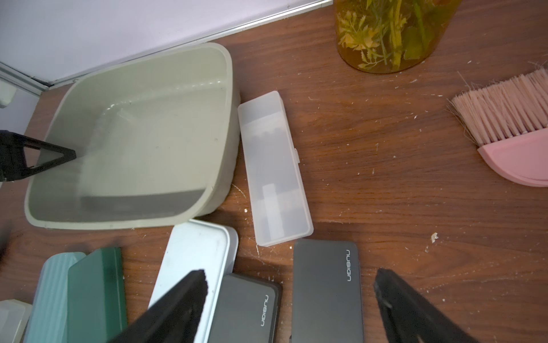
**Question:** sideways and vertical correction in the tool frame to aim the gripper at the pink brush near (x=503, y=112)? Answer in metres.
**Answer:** 0.244 m to the right, then 0.049 m up

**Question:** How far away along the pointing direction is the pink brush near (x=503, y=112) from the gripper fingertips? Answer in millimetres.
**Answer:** About 155 mm

